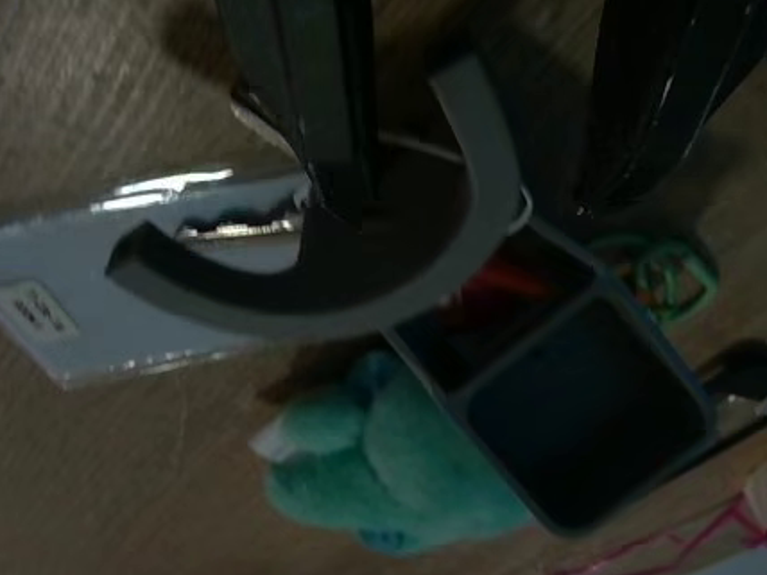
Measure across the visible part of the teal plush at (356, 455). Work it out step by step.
Physical span ≈ 5.6 cm
Edges: (307, 398), (435, 548)
Span in pixels = √((435 − 307)² + (548 − 398)²) = 197 px
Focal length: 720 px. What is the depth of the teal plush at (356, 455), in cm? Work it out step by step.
Depth = focal length × physical span ÷ span in pixels = 720 × 5.6 ÷ 197 = 20.5 cm
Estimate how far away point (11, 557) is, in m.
0.275
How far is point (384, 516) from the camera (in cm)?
19.8
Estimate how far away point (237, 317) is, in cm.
11.2
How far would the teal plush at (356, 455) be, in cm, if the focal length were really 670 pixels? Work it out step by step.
Depth = focal length × physical span ÷ span in pixels = 670 × 5.6 ÷ 197 = 19.0 cm
